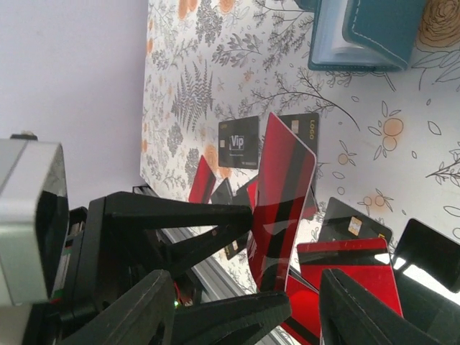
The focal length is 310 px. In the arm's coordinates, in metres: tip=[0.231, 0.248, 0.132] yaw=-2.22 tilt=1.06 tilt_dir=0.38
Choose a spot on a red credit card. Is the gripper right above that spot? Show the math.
Red credit card: pixel (288, 161)
Going straight down, the gripper lands at: (451, 240)
Error right in the picture ≈ -0.017 m
Error up in the picture ≈ 0.040 m
Picture right, in the arm's axes = (cos(yaw), sin(yaw)) = (cos(-2.22), sin(-2.22)) = (-0.605, -0.797)
Picture up, in the arm's axes = (-sin(yaw), cos(yaw)) = (0.797, -0.605)
Move = error right * picture right + error up * picture up = -0.017 * (-0.605, -0.797) + 0.040 * (0.797, -0.605) = (0.042, -0.011) m
New position = tip + move = (0.231, 0.248) + (0.042, -0.011) = (0.273, 0.237) m
Length of the move = sqrt(0.042^2 + (-0.011)^2) = 0.043 m
Lined up (within 0.02 m)? 0.043 >= 0.02, so no
